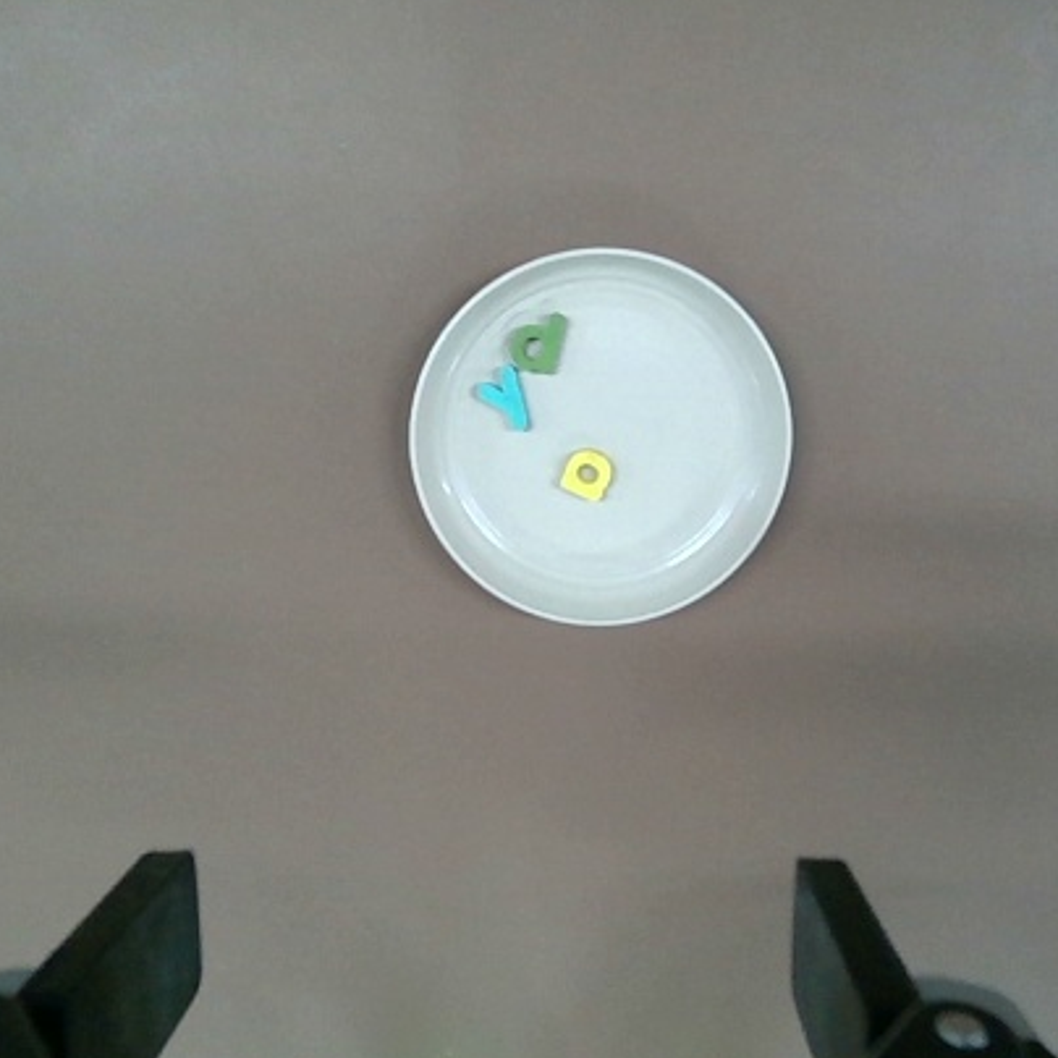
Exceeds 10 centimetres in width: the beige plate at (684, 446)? yes
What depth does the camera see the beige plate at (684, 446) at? approx. 54.7 centimetres
